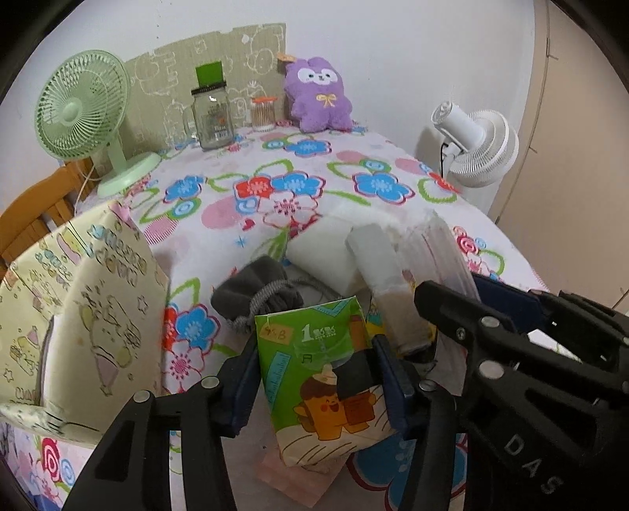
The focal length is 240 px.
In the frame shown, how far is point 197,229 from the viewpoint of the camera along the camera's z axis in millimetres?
244

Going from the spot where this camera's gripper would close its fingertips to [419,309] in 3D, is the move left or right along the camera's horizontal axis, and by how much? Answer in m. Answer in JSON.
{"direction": "right", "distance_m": 0.051}

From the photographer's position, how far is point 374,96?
53.7cm

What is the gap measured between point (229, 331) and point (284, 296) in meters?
0.057

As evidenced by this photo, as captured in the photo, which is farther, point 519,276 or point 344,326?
point 519,276

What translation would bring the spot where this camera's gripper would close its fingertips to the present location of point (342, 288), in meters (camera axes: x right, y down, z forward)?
(0.019, -0.025, 0.045)

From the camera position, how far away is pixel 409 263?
0.120 metres

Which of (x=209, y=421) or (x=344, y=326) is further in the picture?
(x=344, y=326)

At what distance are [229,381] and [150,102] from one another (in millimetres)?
646

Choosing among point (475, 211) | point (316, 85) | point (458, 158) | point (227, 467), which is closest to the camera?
point (227, 467)

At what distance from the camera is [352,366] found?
0.098m

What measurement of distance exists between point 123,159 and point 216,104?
0.242 meters

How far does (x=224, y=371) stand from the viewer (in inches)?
3.32

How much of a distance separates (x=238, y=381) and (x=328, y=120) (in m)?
0.510

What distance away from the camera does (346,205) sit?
0.225m

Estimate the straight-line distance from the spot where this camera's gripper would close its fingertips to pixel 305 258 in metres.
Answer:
0.077

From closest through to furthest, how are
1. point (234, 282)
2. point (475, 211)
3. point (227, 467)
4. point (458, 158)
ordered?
point (227, 467)
point (234, 282)
point (475, 211)
point (458, 158)

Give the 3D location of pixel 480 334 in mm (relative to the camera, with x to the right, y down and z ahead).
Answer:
(53, 19, 63)

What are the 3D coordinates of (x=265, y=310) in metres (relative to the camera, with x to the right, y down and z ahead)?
(-0.030, 0.021, 0.138)

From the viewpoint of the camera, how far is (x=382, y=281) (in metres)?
0.142

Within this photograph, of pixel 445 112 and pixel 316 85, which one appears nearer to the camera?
pixel 316 85

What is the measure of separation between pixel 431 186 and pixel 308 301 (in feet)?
0.837

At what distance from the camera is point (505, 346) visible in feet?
0.173

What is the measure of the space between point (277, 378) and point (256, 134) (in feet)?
1.686

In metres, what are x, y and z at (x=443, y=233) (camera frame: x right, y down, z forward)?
(0.062, -0.020, 0.106)

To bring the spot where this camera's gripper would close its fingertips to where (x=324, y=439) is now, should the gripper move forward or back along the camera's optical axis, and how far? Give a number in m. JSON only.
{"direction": "back", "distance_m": 0.053}

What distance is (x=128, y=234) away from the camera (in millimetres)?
129
